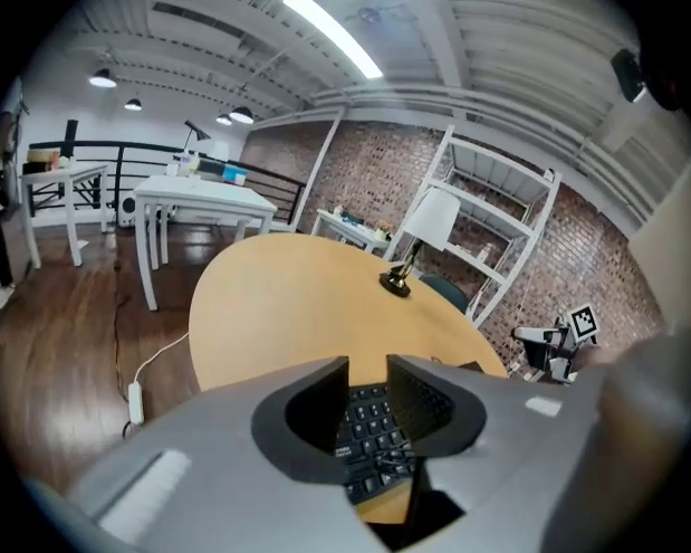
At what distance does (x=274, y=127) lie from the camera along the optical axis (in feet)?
13.077

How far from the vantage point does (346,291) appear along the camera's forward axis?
507mm

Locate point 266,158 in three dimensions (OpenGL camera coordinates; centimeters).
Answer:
(-239.9, 356.1, -420.8)

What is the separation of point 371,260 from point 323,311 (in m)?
0.588

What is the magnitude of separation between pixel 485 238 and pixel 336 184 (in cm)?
246.1

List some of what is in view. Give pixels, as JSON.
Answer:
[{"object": "keyboard", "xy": [373, 439]}]

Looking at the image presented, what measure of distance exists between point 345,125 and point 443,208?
132.77 inches

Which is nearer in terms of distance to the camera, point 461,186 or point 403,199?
point 461,186

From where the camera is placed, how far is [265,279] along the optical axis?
38.6 cm

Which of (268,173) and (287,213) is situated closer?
(268,173)

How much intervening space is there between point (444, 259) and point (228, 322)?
2220mm

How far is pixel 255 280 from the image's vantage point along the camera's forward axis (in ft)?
1.197

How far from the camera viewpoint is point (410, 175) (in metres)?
2.041

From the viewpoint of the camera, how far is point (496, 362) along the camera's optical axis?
1.558 feet

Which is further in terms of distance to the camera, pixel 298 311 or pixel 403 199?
pixel 403 199

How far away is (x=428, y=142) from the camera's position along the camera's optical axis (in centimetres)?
181.9

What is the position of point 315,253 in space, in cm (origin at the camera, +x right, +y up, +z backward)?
(-12.1, 9.5, -66.9)

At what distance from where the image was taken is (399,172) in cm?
212.7
